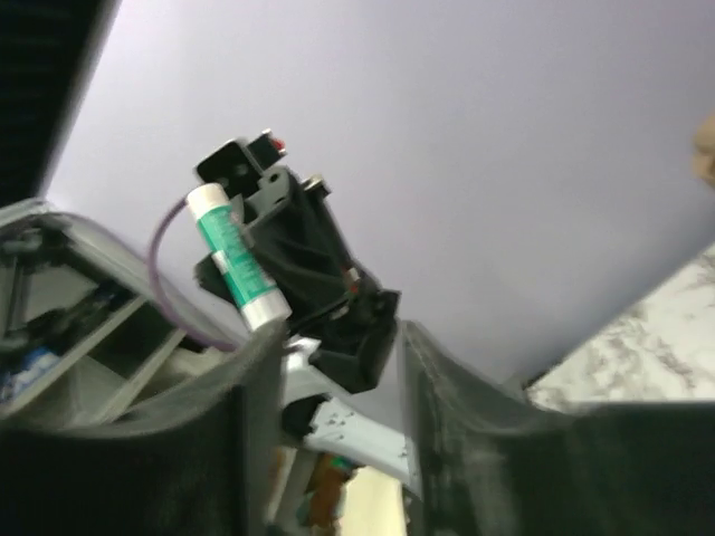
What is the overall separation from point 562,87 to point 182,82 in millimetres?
581

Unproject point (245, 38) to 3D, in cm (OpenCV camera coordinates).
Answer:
(-17.5, -35.1, 65.5)

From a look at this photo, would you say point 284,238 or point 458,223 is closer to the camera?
point 284,238

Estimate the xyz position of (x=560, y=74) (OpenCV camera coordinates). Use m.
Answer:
(0.281, -0.277, 0.610)

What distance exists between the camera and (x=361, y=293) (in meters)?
0.347

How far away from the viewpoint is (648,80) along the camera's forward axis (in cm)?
59.6

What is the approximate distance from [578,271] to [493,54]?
37.5 cm

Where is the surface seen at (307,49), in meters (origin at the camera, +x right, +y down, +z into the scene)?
(-0.079, -0.330, 0.648)

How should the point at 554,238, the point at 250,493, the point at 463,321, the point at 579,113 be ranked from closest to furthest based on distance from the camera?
the point at 250,493 < the point at 579,113 < the point at 554,238 < the point at 463,321

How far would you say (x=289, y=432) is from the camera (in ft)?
1.895

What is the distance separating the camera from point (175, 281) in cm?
85.9

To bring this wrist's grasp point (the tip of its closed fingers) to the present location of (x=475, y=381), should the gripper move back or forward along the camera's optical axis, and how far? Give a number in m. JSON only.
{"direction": "back", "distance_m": 0.059}

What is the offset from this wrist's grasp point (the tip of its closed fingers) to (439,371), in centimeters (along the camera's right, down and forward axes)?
(2.3, 0.2, -5.4)

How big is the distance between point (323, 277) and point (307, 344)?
0.680ft

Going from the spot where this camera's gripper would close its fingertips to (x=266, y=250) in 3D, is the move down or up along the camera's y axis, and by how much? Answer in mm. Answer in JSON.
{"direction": "up", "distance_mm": 29}

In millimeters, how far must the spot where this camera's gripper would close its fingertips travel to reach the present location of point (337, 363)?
247

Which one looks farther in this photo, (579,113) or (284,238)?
(579,113)

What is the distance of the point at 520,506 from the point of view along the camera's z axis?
0.040m

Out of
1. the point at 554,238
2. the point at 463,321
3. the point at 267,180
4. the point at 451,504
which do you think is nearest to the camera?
the point at 451,504

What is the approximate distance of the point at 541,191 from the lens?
26.97 inches

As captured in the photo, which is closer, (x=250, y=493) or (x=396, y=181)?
(x=250, y=493)

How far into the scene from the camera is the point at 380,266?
2.591ft

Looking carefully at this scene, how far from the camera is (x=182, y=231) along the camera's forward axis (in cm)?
80.8

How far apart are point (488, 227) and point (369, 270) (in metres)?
0.221

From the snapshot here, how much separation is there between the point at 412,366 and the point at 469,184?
0.641m

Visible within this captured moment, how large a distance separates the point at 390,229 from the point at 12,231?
672 mm

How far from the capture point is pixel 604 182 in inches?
26.10
